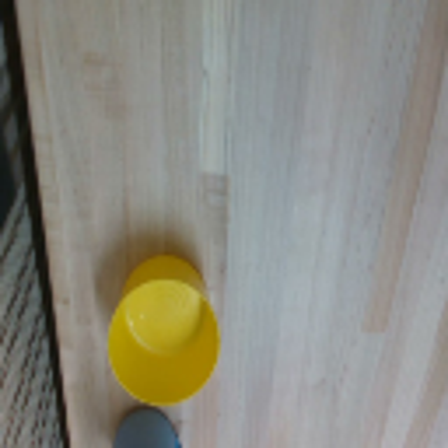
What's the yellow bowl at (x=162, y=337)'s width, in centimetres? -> About 11 centimetres, judging by the image.
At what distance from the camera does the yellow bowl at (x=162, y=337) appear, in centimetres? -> The depth is 48 centimetres.
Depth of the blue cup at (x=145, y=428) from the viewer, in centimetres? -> That's 52 centimetres.
